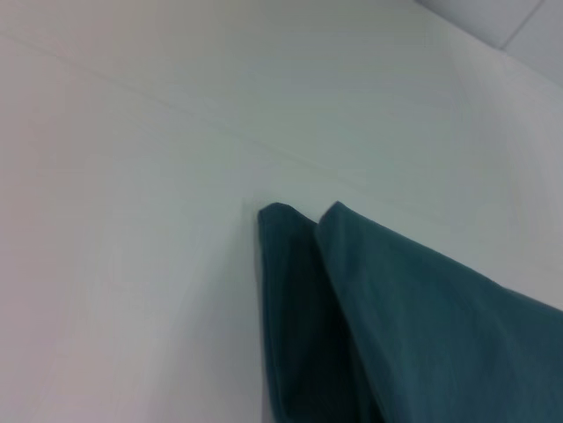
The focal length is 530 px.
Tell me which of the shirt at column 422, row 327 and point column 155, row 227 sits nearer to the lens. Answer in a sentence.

Of point column 155, row 227 and the shirt at column 422, row 327, the one nearer the lens is point column 155, row 227.

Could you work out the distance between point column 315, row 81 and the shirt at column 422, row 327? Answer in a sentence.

Taking depth into account, point column 315, row 81 and the shirt at column 422, row 327 are 0.260 metres apart.

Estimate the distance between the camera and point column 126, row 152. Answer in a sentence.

The camera depth at point column 126, row 152 is 0.301 metres.

